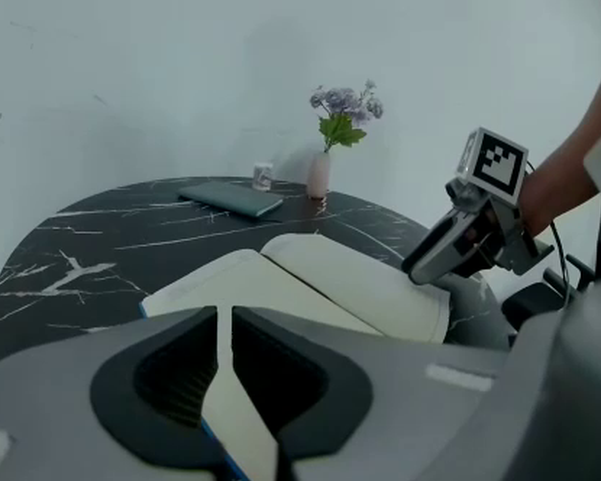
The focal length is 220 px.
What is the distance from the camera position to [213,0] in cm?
46.5

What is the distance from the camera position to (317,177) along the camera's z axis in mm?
598

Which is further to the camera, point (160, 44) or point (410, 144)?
point (410, 144)

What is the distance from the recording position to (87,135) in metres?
0.30

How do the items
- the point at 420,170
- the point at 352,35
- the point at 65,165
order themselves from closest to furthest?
the point at 65,165 < the point at 352,35 < the point at 420,170

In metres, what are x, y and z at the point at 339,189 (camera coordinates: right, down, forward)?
(0.141, -0.176, 0.771)

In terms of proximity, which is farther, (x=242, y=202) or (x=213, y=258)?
(x=242, y=202)

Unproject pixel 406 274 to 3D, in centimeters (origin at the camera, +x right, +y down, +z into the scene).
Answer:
(13.9, 4.6, 29.3)

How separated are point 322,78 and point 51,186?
0.82 m

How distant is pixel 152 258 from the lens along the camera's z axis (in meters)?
0.23

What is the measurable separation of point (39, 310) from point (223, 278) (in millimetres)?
193

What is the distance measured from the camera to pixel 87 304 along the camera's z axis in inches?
5.59

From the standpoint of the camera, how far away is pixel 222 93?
634 mm

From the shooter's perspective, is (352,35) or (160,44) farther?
(352,35)

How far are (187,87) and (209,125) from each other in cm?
18.0

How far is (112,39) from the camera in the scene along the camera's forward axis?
25.2cm

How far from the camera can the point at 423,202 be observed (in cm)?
77.7

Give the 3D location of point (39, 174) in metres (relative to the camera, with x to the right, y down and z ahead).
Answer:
(-0.479, -0.106, 0.208)

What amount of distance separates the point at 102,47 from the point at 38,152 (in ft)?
0.99

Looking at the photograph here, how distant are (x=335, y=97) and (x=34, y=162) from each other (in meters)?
0.67

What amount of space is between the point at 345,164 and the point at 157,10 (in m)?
0.81

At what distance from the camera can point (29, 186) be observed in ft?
0.63

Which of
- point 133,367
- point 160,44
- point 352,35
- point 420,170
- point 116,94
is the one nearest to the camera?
point 133,367
